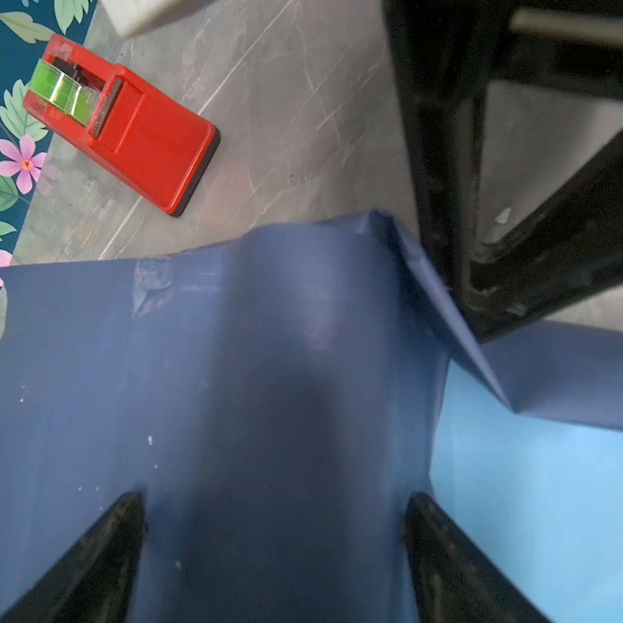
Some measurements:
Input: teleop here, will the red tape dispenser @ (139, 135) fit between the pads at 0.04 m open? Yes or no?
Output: no
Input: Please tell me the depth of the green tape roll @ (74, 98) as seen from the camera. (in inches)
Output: Roughly 8.9 in.
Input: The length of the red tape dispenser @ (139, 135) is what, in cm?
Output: 12.6 cm.
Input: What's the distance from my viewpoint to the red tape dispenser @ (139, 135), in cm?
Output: It's about 20.0 cm away.
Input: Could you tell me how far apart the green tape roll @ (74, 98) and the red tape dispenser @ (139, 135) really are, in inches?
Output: approx 2.7 in
